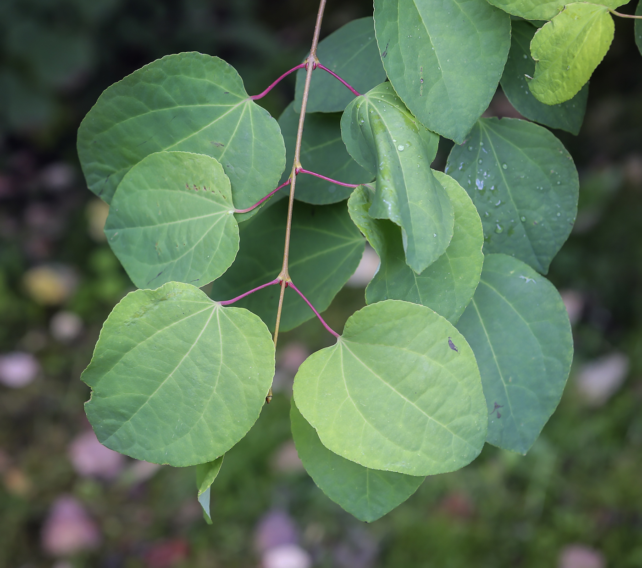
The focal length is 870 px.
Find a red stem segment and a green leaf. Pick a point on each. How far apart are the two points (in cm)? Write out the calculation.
Red stem segment: at (327, 179), depth ≈ 28.1 cm
Green leaf: at (181, 125), depth ≈ 28.9 cm
Offset across the image ≈ 5.2 cm
Depth offset = 28.9 − 28.1 = 0.8 cm
Distance = √(offset across the image² + depth offset²) = √(5.2² + 0.8²) = 5.3 cm
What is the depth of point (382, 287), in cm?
27.5
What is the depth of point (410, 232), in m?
0.254
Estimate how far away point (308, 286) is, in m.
0.313
